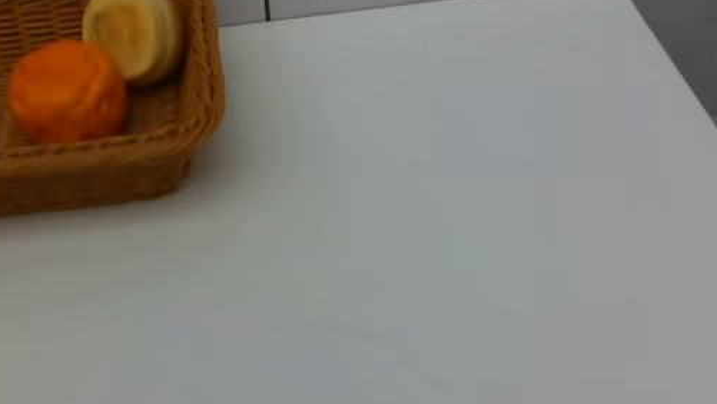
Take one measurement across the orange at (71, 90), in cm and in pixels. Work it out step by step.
Actual size ≈ 7.1 cm
Opposite edges: (9, 98), (124, 84)
Size in pixels = √((124 - 9)² + (98 - 84)²) = 116 px
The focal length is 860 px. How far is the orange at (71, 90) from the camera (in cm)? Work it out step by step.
Distance = focal length × actual size / size in pixels = 860 × 7.1 / 116 = 52.6 cm
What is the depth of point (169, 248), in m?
0.518
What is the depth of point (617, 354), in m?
0.439
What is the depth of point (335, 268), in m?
0.495
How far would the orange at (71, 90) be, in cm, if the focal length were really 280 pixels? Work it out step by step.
Distance = focal length × actual size / size in pixels = 280 × 7.1 / 116 = 17.1 cm
